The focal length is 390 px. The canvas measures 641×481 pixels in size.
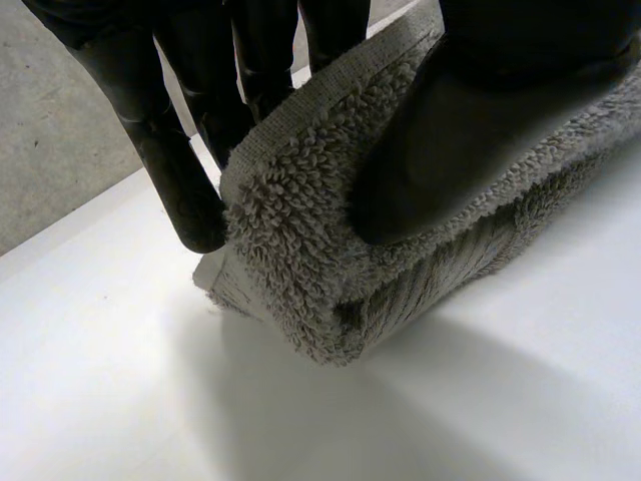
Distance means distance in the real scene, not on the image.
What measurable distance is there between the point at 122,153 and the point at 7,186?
15.3cm

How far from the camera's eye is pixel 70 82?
1.775 feet

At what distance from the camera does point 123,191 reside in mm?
551

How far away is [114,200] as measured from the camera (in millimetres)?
534

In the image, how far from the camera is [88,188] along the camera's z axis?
0.581 m

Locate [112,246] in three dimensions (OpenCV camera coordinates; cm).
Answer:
(-22.5, 0.2, 42.1)

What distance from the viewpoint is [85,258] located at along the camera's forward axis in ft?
1.377

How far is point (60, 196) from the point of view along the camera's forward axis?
56.4 cm

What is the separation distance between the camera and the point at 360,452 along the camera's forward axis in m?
0.180

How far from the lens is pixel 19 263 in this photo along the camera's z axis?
1.601ft

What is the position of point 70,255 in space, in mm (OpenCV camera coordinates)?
(-282, 13, 439)

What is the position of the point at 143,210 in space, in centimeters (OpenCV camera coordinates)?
(-21.0, -3.9, 46.4)

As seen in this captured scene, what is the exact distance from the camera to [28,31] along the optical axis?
50.4 centimetres

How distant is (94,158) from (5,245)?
167 millimetres
